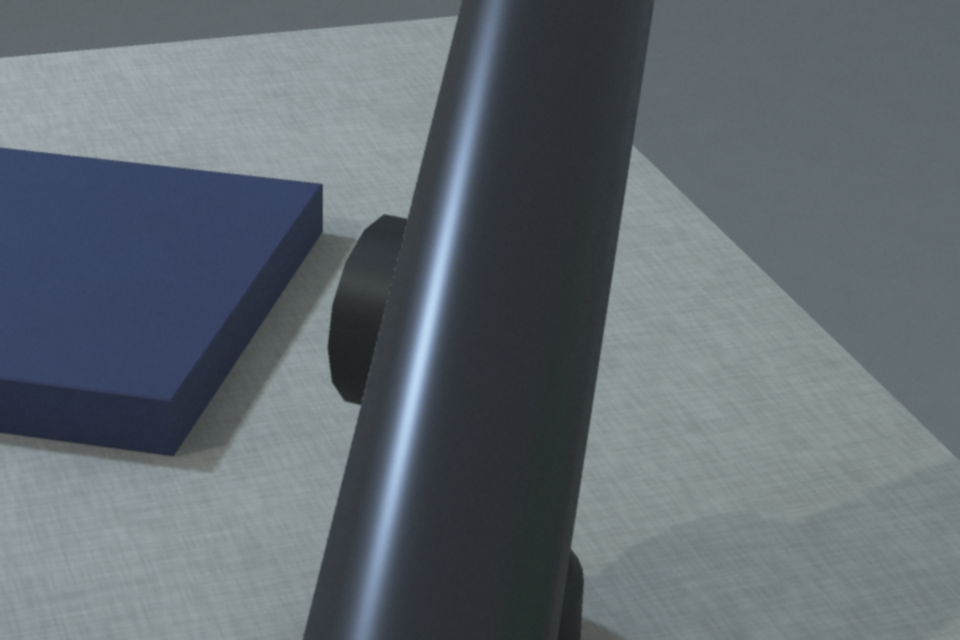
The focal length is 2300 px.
Q1. How distant is pixel <408, 467> from pixel <123, 244> in centimetres? No need to be exact. Digits only.
A1. 60

Q2. Which is further off, pixel <106, 99> or pixel <408, 467>?
A2. pixel <106, 99>

Q3. Can you see whether pixel <639, 125> or pixel <123, 244> is farther from the camera?
A3. pixel <639, 125>

Q4. Depth estimate for pixel <80, 117>, please. (Unit: centimetres) No need to be exact. Digits only.
A4. 123

Q5. Work out how far pixel <106, 99> is from pixel <89, 190>. (Unit: centimetres) No need to be exact. Digits only.
A5. 18

